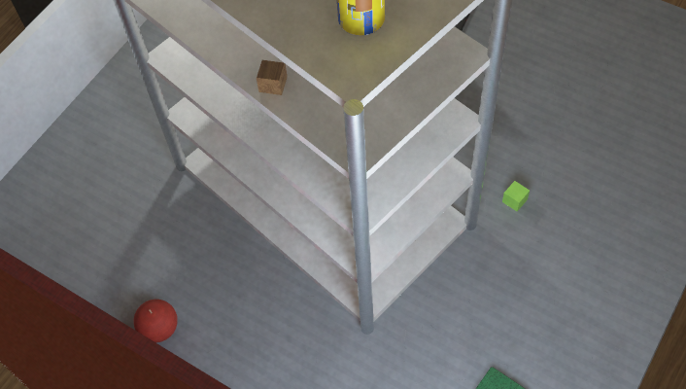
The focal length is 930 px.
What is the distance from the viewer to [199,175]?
5.459 ft

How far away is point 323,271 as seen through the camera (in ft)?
5.103

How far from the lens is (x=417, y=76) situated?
3.908ft

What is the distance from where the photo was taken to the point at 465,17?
71.83 inches

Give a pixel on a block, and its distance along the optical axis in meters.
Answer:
(271, 77), 1.163 meters

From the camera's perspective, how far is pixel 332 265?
156.0 centimetres

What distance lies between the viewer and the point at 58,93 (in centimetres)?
173.3

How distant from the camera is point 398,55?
101.9cm

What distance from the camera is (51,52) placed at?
166.2 cm

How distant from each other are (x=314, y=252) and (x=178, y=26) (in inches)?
19.31

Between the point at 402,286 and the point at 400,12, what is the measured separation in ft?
1.981

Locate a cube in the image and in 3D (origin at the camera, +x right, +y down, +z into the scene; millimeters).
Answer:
(515, 195), at (296, 2, 1593)

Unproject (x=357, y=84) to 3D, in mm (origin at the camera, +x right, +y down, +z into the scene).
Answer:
(15, -120, 1002)

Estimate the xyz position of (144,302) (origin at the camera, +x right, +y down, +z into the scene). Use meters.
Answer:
(-0.322, 0.176, 1.499)

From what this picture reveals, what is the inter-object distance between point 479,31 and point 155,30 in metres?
0.648

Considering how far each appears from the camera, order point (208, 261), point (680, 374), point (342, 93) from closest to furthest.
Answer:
point (342, 93)
point (208, 261)
point (680, 374)

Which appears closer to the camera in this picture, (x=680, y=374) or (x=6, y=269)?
(x=6, y=269)

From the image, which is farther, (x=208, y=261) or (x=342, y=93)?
(x=208, y=261)

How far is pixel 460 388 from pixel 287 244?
37.6cm
